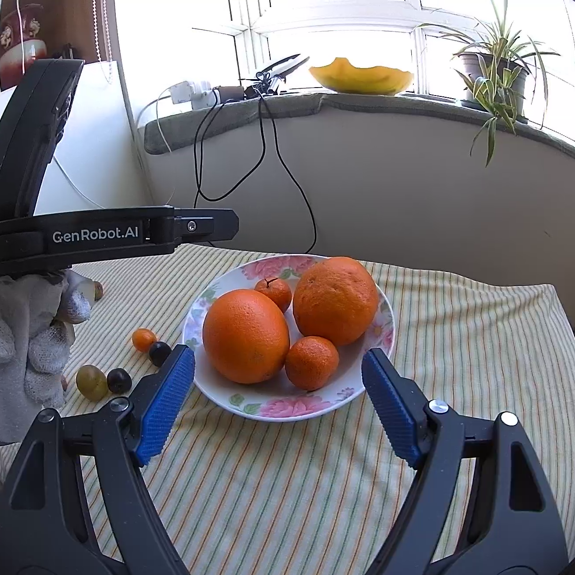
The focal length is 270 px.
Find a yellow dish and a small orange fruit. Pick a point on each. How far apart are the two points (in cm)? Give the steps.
Yellow dish: pixel (339, 76), depth ≈ 33.0 cm
Small orange fruit: pixel (312, 358), depth ≈ 17.1 cm
Offset in the image plane ≈ 37.4 cm
Depth offset = 33.0 − 17.1 = 15.9 cm
Straight-line distance = √(offset in the image plane² + depth offset²) = √(37.4² + 15.9²) = 40.6 cm
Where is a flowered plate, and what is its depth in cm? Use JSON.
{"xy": [275, 400], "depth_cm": 17.6}
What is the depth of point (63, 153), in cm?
37.9
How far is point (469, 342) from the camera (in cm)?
20.2
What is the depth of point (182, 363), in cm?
10.2
